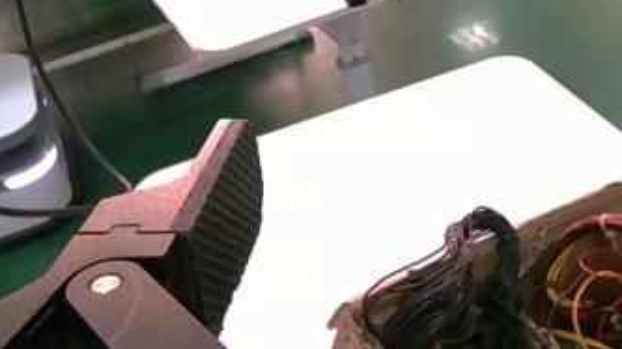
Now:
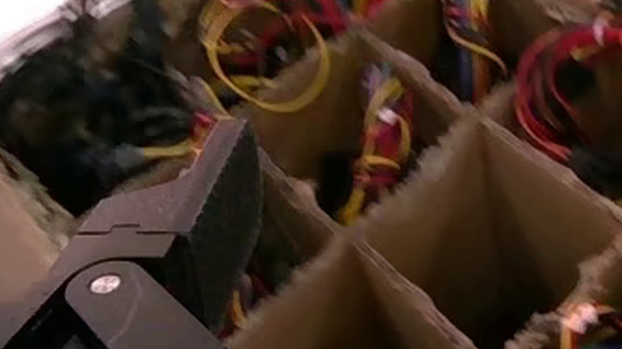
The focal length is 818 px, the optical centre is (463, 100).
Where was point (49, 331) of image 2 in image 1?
on the gripper
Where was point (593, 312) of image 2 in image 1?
out of view
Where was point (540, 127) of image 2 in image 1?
out of view
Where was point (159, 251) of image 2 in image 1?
on the gripper
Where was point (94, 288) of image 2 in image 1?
on the gripper
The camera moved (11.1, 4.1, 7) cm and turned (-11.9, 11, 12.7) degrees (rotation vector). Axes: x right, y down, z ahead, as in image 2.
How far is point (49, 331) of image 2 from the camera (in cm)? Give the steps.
Match in image 1: it moves with the camera, so can't triangulate
Estimated depth ≈ 9.8 cm
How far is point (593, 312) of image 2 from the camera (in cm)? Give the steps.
Match in image 1: out of view, so can't triangulate
Estimated depth ≈ 29.6 cm
